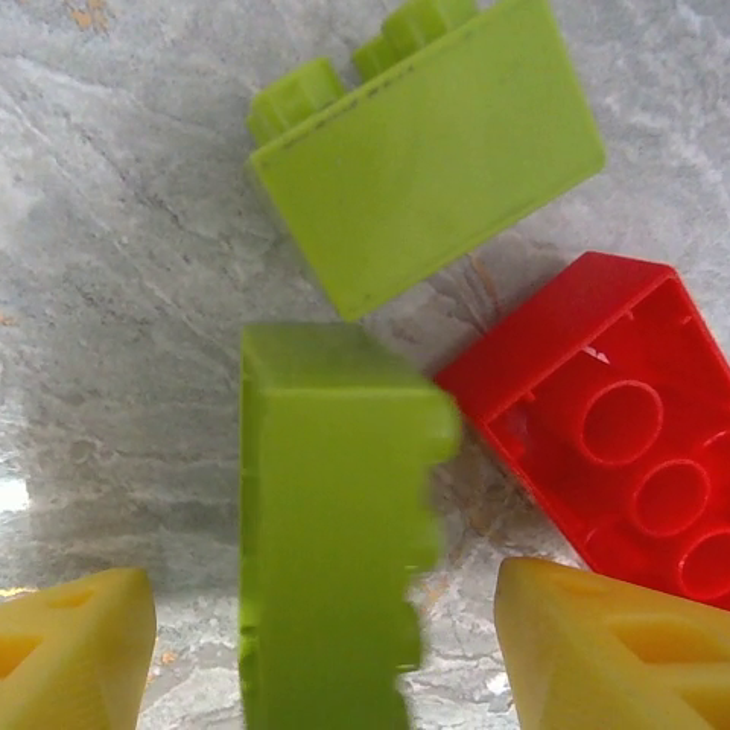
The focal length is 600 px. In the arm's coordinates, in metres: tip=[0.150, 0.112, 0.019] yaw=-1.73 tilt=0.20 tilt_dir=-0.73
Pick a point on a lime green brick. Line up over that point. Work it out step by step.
Lime green brick: pixel (332, 502)
Going straight down, the gripper lands at: (325, 590)
Error right in the image ≈ -0.001 m
Error up in the image ≈ 0.027 m
Image right, in the arm's axes = (cos(yaw), sin(yaw)) = (cos(-1.73), sin(-1.73)) = (-0.159, -0.987)
Image up, in the arm's axes = (-sin(yaw), cos(yaw)) = (0.987, -0.159)
Move = error right · image right + error up · image up = -0.001 · (-0.159, -0.987) + 0.027 · (0.987, -0.159) = (0.027, -0.003) m
Goal = tip + move = (0.150, 0.112) + (0.027, -0.003) = (0.177, 0.109) m
Length of the move = √(0.027² + (-0.003)²) = 0.027 m
Lined up to begin with (within 0.02 m)? 0.027 ≥ 0.02, so no
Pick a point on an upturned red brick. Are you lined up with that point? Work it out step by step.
Upturned red brick: pixel (621, 441)
Going straight down, the gripper lands at: (325, 590)
Error right in the image ≈ 0.040 m
Error up in the image ≈ 0.027 m
Image right, in the arm's axes = (cos(yaw), sin(yaw)) = (cos(-1.73), sin(-1.73)) = (-0.159, -0.987)
Image up, in the arm's axes = (-sin(yaw), cos(yaw)) = (0.987, -0.159)
Move = error right · image right + error up · image up = 0.040 · (-0.159, -0.987) + 0.027 · (0.987, -0.159) = (0.020, -0.044) m
Goal = tip + move = (0.150, 0.112) + (0.020, -0.044) = (0.170, 0.068) m
Length of the move = √(0.020² + (-0.044)²) = 0.048 m
Lined up (within 0.02 m)? 0.048 ≥ 0.02, so no
